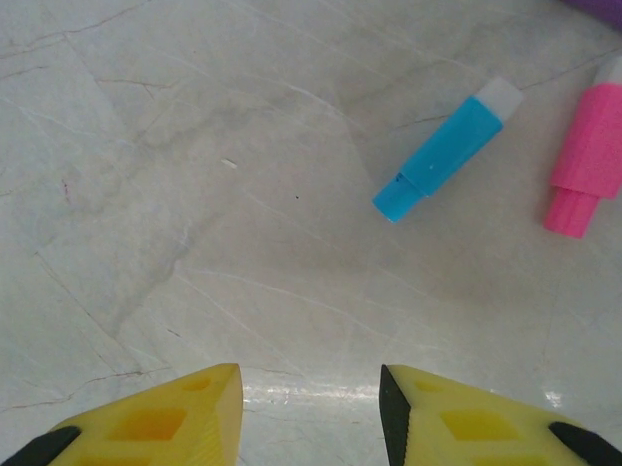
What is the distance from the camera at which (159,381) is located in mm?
141

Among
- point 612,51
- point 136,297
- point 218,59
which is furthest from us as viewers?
point 136,297

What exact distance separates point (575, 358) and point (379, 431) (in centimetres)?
6.2

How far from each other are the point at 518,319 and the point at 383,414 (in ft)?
0.164

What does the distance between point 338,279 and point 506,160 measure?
5.7cm

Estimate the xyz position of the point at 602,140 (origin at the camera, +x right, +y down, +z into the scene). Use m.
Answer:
(0.066, -0.021, 0.090)

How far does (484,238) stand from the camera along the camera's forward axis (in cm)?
10.8

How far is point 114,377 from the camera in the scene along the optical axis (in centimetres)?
14.5

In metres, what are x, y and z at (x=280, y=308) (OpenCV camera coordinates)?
(-0.010, 0.024, 0.125)

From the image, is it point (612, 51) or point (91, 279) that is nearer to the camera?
point (612, 51)

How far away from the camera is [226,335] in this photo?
13.2 centimetres

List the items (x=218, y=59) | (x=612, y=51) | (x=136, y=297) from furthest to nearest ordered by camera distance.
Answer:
(x=136, y=297), (x=218, y=59), (x=612, y=51)

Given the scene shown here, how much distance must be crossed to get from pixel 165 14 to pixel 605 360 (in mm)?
159

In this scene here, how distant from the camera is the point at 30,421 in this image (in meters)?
0.159

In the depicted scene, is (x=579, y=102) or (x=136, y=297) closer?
(x=579, y=102)

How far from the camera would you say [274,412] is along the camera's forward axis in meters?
0.133

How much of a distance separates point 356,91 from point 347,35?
0.049 feet

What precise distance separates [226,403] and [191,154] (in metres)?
0.076

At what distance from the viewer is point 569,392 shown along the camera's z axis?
0.365 feet

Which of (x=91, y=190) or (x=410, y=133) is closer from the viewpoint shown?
(x=410, y=133)

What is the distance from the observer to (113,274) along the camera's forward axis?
0.448ft

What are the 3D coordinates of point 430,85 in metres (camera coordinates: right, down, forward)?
(0.032, -0.039, 0.104)

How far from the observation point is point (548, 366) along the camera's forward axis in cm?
11.1
